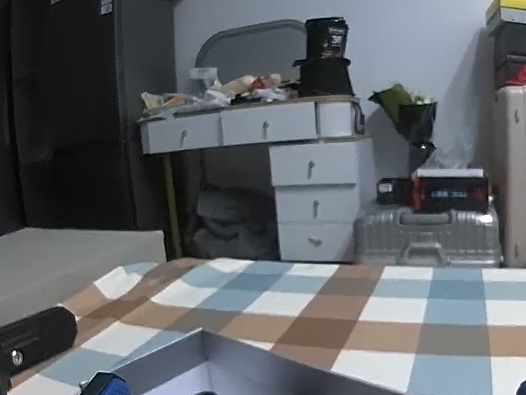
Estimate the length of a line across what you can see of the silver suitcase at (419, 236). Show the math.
Physical size ~ 46.3 cm
Opposite edges: (355, 236), (499, 237)
Size in pixels = sqrt((499 - 355)**2 + (237 - 236)**2) = 144 px
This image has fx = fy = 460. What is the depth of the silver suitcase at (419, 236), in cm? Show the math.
Depth = focal length * physical size / size in pixels = 460 * 46.3 / 144 = 147.9 cm
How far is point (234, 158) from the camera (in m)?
2.243
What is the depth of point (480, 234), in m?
1.376
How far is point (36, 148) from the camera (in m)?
2.121
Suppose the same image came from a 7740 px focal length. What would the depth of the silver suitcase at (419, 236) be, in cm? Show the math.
Depth = focal length * physical size / size in pixels = 7740 * 46.3 / 144 = 2488.6 cm
